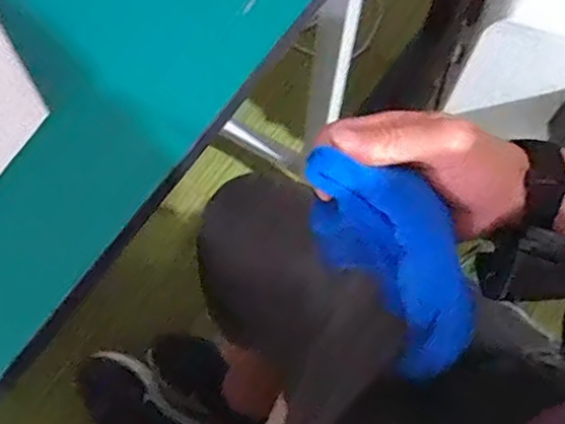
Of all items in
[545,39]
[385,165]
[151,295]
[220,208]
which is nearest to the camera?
[385,165]

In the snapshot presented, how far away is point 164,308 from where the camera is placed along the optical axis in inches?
40.88

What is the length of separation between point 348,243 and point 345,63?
0.435m

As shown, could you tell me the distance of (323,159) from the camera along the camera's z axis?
0.326 m

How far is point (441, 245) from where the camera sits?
355 mm

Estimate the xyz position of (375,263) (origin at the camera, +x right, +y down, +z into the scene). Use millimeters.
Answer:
(55, 30, 342)

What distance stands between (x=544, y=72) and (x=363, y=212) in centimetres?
49.9

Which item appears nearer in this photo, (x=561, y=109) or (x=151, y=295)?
(x=561, y=109)

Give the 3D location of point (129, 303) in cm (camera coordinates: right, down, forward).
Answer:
(-27.1, 16.2, 102.2)

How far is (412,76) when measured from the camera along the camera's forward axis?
4.210ft

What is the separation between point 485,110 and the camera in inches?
31.52

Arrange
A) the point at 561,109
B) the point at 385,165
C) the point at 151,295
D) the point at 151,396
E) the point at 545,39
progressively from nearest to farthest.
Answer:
the point at 385,165
the point at 545,39
the point at 561,109
the point at 151,396
the point at 151,295

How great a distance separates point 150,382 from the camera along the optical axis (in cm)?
90.6

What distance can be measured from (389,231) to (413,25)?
0.993m

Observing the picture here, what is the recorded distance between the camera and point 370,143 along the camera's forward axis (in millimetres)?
331

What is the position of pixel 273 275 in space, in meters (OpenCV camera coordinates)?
(-0.009, 0.059, 0.542)

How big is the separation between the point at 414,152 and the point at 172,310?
0.787 metres

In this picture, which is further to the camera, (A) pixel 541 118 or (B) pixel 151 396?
(B) pixel 151 396

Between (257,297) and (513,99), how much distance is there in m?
0.456

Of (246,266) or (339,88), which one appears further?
(339,88)

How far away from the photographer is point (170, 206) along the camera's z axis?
108.3cm

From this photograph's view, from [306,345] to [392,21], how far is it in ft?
2.866

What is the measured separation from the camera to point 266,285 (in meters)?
0.544
